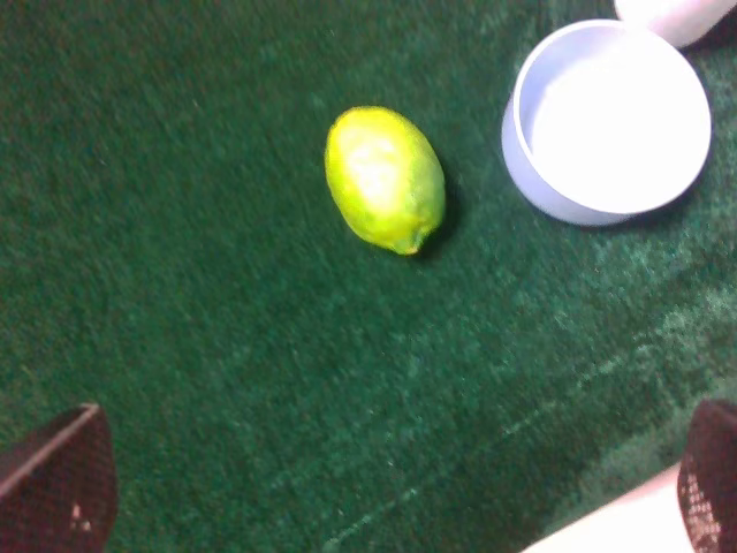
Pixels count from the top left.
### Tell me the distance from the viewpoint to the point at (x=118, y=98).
~42.2 centimetres

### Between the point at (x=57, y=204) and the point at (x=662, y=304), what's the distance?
~36.4 centimetres

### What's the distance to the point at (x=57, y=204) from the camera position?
~40.9 centimetres

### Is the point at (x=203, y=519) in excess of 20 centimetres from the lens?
yes

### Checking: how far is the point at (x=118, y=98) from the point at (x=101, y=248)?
~9.2 centimetres

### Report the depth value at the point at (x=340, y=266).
~41.5 centimetres

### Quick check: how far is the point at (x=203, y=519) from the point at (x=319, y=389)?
~9.3 centimetres

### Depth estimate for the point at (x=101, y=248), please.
~40.7 centimetres

